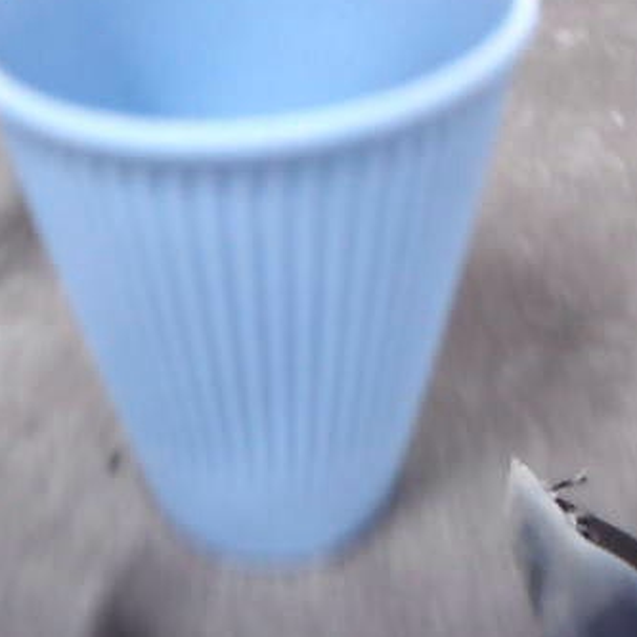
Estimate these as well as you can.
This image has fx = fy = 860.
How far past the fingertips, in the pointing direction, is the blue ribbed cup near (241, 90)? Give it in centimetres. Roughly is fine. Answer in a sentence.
The along-axis distance from the fingertips to the blue ribbed cup near (241, 90) works out to 7 cm.
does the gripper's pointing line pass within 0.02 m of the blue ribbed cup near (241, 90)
no
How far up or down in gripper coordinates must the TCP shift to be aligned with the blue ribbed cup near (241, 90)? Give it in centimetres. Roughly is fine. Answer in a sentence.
The up/down move of the end effector in its own frame that lines it up with the blue ribbed cup near (241, 90) is 6 cm up.
